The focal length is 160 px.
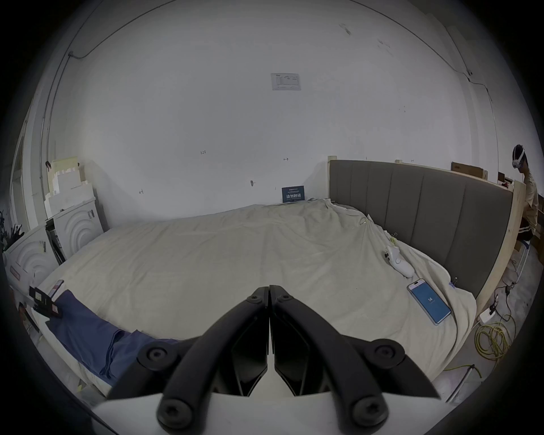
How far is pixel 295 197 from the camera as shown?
124.5 centimetres

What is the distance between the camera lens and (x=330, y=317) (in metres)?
0.302

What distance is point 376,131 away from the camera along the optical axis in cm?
112.0

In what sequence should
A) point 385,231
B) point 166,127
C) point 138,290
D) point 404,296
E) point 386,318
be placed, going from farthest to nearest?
point 166,127, point 385,231, point 138,290, point 404,296, point 386,318

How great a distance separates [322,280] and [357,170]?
0.618 metres

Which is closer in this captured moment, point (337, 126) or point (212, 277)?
point (212, 277)

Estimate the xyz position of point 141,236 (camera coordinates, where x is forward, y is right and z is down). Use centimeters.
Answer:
(79.4, -82.2, 11.6)

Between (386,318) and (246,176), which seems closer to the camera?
(386,318)

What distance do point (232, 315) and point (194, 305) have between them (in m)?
0.390

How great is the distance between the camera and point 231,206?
120.8 cm

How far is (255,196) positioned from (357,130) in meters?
1.029

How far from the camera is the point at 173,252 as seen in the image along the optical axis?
608 millimetres

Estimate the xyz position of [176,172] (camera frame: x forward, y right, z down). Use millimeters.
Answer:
(1068, -738, -349)

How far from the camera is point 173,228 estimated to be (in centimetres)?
89.0

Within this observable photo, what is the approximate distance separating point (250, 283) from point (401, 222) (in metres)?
0.568

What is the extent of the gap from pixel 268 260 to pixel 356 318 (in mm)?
326

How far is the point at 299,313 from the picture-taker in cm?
7.0

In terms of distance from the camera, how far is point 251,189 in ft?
3.888

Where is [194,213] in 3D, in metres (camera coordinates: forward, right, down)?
(1.186, -0.616, -0.039)

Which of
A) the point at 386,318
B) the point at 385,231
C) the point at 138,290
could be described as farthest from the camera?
the point at 385,231

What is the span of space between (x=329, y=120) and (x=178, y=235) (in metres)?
1.319

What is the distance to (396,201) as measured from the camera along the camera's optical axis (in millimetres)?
491

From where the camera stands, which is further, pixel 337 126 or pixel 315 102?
pixel 337 126
